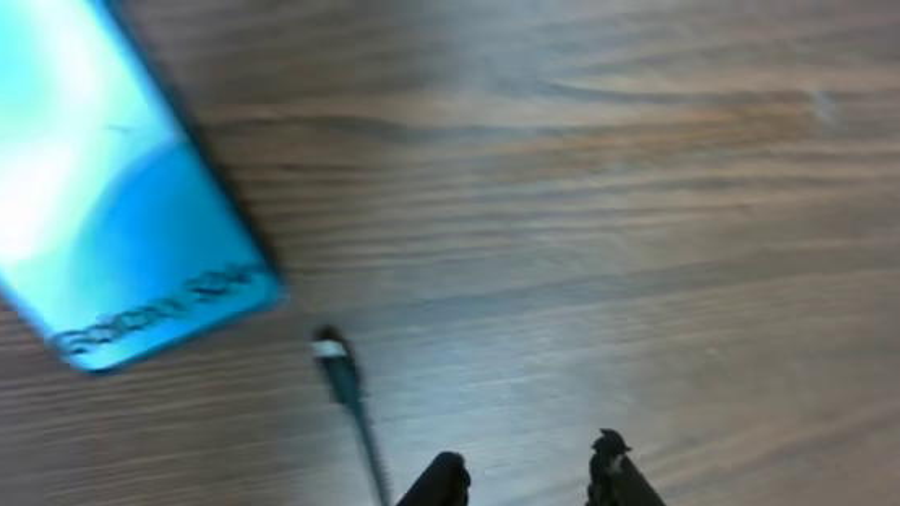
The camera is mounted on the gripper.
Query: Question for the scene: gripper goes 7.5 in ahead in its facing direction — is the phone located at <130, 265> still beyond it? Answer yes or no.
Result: No.
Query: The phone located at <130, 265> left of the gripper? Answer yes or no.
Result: Yes.
